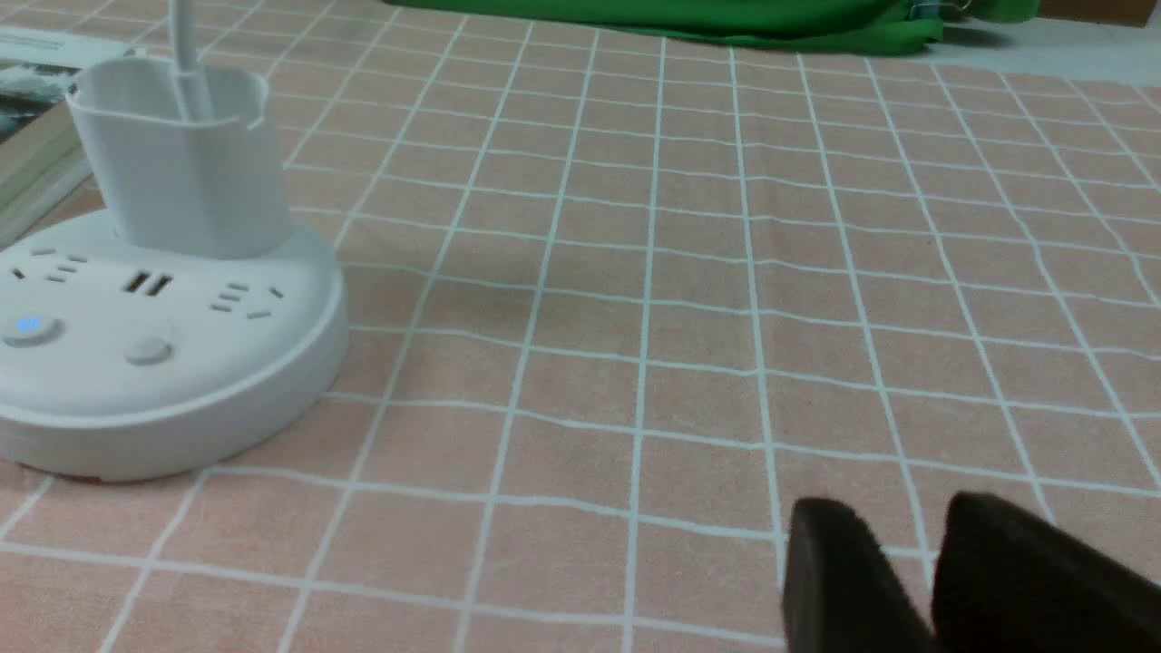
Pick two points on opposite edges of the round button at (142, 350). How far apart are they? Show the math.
Actual span ~ 1.4 cm
Opposite edges: (126, 350), (171, 350)
Span in the image = 171 - 126 = 45 px
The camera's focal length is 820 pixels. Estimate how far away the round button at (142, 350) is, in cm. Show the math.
Depth = focal length * actual span / span in the image = 820 * 1.4 / 45 = 25.5 cm
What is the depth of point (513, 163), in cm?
45.7
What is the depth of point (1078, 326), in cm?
38.6
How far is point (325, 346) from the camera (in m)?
0.303
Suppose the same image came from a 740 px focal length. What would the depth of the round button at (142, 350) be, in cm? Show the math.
Depth = focal length * actual span / span in the image = 740 * 1.4 / 45 = 23.0 cm
